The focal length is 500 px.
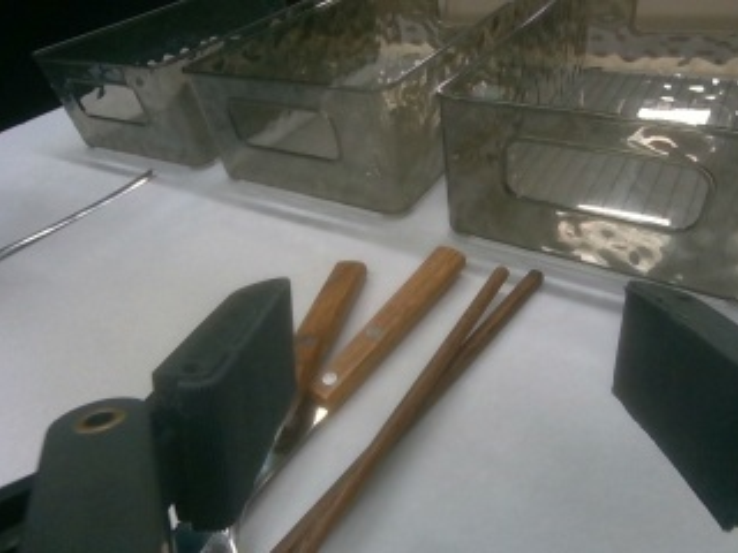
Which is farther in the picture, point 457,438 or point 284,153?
point 284,153

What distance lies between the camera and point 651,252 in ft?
0.671

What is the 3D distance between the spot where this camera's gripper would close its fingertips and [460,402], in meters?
0.090

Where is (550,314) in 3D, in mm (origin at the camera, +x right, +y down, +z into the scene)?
(80, 17, 216)

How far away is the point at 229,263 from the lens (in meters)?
0.284

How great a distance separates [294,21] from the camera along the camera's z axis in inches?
15.85

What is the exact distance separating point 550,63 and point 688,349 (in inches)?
12.44

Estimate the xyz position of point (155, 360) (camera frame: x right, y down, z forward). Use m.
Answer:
(-0.097, 0.038, 0.236)

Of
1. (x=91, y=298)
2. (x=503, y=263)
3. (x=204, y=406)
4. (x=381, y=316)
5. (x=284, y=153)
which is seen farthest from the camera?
(x=284, y=153)

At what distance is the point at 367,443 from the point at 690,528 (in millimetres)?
106

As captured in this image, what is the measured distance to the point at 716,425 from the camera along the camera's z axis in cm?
6.8

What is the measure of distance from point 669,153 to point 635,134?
0.014 metres

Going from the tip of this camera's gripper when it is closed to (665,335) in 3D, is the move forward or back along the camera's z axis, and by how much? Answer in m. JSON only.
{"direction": "back", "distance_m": 0.031}

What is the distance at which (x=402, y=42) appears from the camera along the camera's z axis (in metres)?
0.502

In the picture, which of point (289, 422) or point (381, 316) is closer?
point (289, 422)

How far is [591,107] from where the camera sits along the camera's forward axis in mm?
360

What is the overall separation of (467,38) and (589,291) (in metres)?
0.168

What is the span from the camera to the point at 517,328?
213 mm

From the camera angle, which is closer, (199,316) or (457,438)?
(457,438)

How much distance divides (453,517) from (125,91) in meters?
0.353

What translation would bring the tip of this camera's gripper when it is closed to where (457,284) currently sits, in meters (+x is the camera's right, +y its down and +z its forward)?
(0.025, -0.005, 0.129)

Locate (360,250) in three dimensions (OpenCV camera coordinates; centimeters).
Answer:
(-0.4, -1.4, 27.4)

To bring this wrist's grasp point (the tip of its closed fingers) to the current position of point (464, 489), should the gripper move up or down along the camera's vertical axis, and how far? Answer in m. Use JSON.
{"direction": "down", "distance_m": 0.062}

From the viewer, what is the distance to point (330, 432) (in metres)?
0.190

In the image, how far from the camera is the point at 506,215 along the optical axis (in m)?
0.239

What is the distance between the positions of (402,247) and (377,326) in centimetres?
6.6

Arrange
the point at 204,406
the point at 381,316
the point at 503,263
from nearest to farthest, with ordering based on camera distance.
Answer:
the point at 204,406 → the point at 381,316 → the point at 503,263
